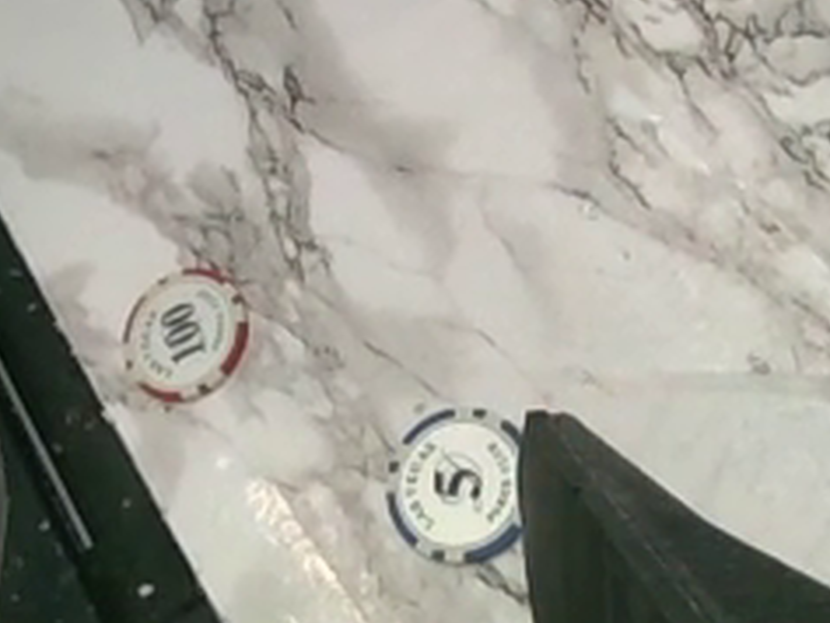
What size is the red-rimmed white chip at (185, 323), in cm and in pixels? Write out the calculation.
Physical size ≈ 3.9 cm
Edge pixels: (185, 271), (185, 400)
Apparent size = 400 − 271 = 129 px
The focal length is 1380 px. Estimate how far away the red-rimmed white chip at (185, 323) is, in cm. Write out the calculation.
Distance from the camera = focal length × physical size / apparent size = 1380 × 3.9 / 129 = 41.7 cm
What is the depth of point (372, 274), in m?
0.38
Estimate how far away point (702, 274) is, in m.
0.34
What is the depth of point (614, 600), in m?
0.10
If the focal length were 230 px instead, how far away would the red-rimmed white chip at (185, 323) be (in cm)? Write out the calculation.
Distance from the camera = focal length × physical size / apparent size = 230 × 3.9 / 129 = 7.0 cm
